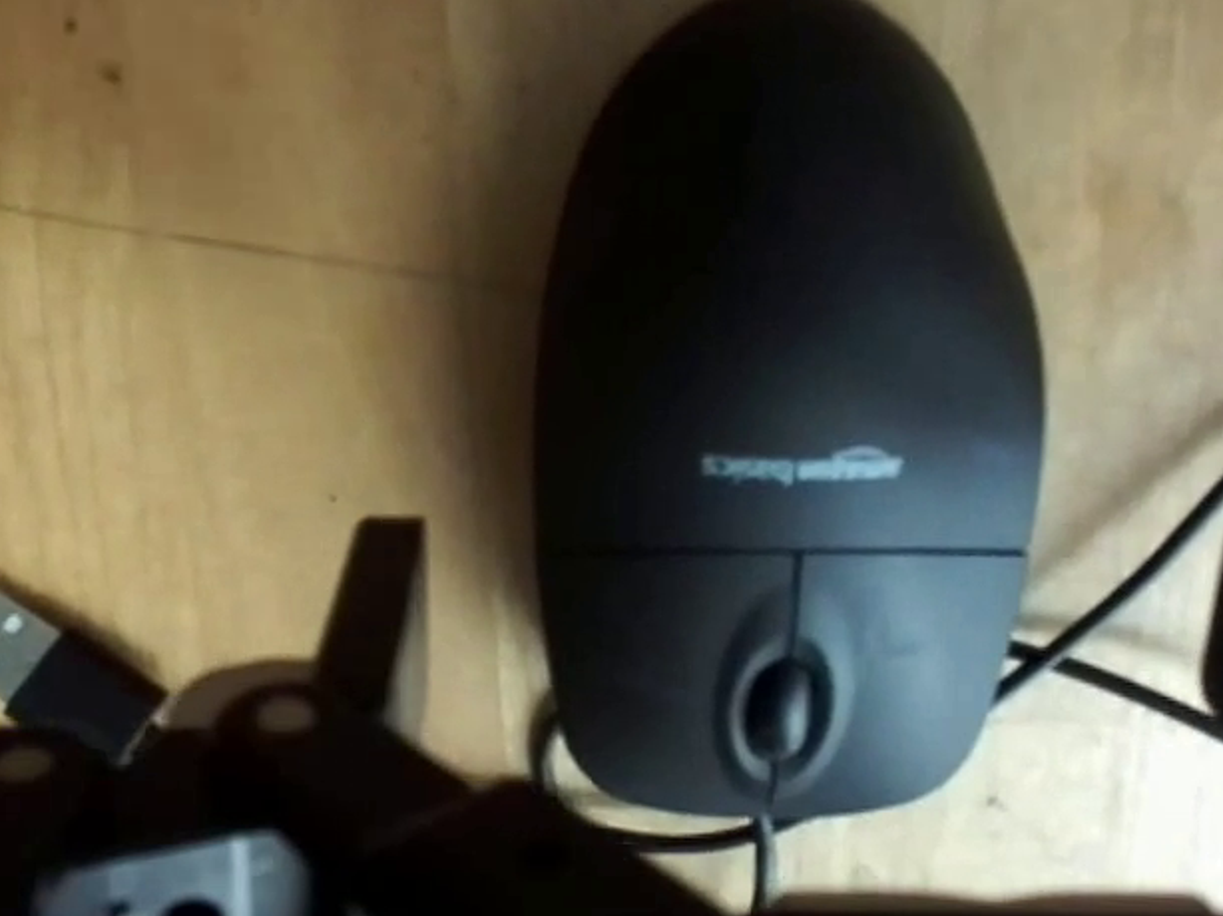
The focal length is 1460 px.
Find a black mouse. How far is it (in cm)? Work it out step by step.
Location: (789, 341)
Endpoints: (536, 400), (1042, 400)
Span in the image = 1042 - 536 = 506 px
True span ≈ 5.8 cm
Distance from the camera = focal length × true span / span in the image = 1460 × 5.8 / 506 = 16.7 cm
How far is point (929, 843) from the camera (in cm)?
21.8
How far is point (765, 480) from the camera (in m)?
0.164
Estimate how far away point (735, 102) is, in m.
0.164
